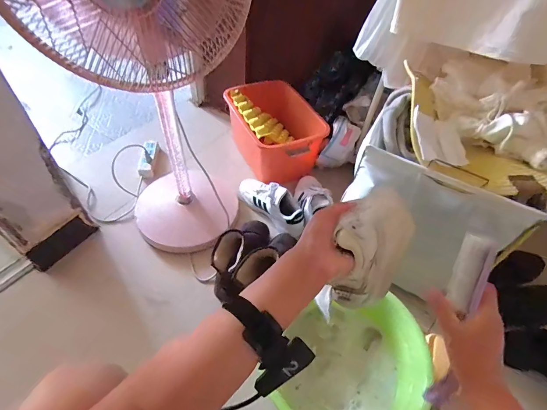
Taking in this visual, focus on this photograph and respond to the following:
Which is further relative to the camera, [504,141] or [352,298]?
[504,141]

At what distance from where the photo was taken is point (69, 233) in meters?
0.94

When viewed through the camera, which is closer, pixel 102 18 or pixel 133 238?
pixel 102 18

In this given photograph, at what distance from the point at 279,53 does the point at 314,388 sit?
132.7 cm

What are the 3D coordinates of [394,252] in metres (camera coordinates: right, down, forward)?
(0.159, 0.062, 0.410)

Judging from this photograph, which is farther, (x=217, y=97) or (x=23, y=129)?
(x=217, y=97)

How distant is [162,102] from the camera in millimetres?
736

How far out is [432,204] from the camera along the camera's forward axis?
64.7cm

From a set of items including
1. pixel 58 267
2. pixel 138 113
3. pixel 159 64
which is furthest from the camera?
pixel 138 113

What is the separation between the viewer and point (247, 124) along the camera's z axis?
1049 millimetres

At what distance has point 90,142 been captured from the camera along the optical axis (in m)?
1.27

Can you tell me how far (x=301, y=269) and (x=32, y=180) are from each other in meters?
0.73

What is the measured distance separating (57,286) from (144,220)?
0.977 feet

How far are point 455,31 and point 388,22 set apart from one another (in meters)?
0.15

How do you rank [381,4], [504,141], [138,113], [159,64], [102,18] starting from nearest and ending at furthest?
1. [102,18]
2. [159,64]
3. [504,141]
4. [381,4]
5. [138,113]

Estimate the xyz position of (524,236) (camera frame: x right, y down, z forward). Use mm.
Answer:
(538, 67, 670)

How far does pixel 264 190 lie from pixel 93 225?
1.814ft

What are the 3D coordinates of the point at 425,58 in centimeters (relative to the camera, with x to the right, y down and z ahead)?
(38.4, -37.0, 78.9)

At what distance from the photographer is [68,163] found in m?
1.20

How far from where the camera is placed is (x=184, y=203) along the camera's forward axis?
0.99 metres

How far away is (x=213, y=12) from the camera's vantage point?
0.50 metres

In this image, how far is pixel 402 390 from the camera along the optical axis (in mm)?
691

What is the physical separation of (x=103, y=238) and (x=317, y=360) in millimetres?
704
